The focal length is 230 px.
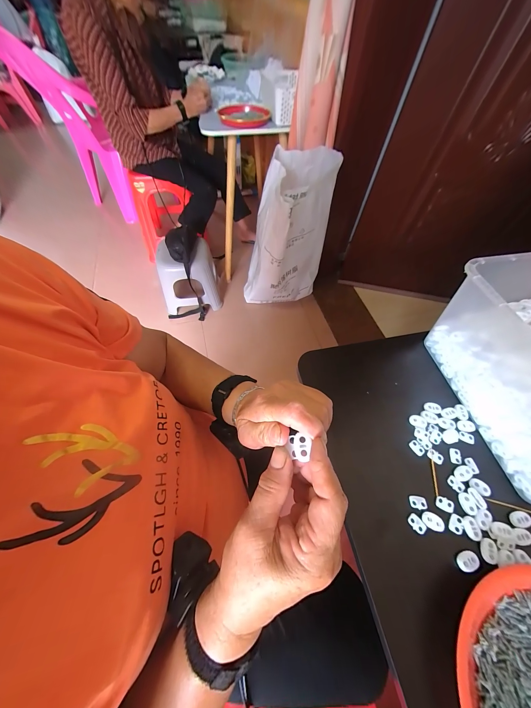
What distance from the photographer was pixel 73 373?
0.601ft

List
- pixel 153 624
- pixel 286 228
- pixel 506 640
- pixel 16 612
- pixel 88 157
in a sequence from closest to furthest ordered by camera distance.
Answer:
1. pixel 16 612
2. pixel 153 624
3. pixel 506 640
4. pixel 286 228
5. pixel 88 157

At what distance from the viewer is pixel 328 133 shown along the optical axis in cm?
95.4

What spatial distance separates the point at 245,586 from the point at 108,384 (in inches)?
7.28

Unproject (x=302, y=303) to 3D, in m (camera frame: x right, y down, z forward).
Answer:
(0.234, -0.317, 1.460)

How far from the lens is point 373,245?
4.445 feet

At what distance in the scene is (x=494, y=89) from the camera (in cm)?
74.0

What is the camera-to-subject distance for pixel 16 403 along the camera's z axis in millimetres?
158

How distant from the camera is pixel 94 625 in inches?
5.56

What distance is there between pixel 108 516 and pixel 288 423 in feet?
0.487

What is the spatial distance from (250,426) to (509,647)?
0.313 metres

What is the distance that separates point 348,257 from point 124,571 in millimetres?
1622

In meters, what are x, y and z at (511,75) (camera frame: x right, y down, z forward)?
(0.753, -0.855, 0.718)

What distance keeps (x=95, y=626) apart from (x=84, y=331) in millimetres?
203

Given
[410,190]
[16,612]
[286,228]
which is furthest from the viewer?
[410,190]

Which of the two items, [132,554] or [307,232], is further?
[307,232]

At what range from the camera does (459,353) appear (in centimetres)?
33.3

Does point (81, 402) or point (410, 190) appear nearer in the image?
point (81, 402)

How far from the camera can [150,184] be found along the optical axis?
125.5 cm

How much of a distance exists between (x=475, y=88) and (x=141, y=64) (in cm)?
117.8

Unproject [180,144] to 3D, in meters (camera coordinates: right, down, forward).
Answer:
(-0.464, -1.138, 1.273)

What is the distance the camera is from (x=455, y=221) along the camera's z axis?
1.119 meters

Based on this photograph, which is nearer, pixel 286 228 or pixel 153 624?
pixel 153 624
